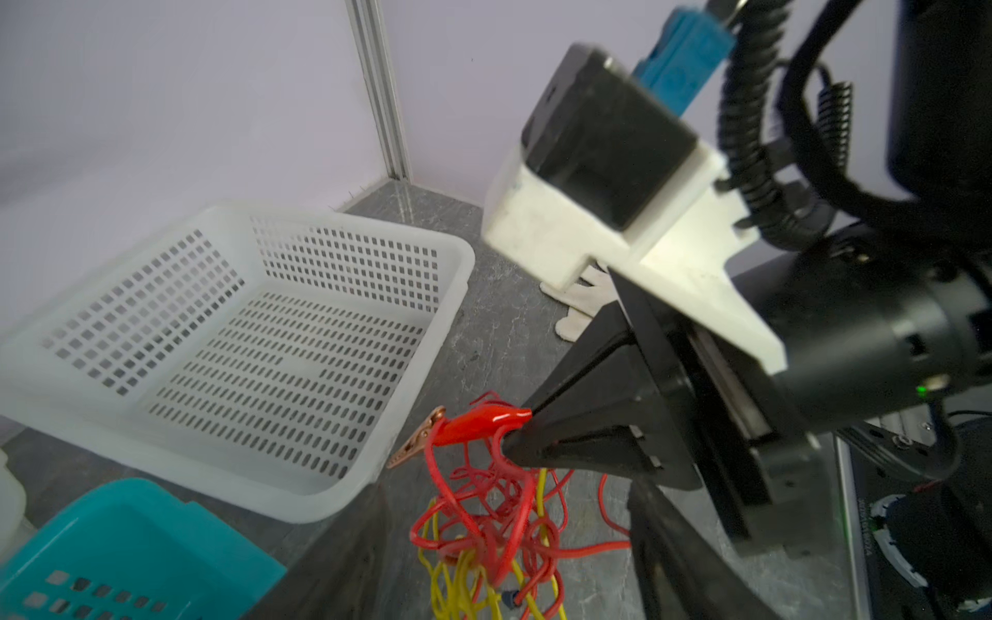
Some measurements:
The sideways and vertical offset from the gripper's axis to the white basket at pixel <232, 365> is 29.5 centimetres left and 14.0 centimetres down.
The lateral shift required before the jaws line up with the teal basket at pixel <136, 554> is 23.0 centimetres left.
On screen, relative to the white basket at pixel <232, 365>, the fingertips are lower.
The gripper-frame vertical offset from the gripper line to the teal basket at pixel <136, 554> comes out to 14.2 centimetres down.
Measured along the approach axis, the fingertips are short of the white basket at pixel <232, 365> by 25.9 centimetres.
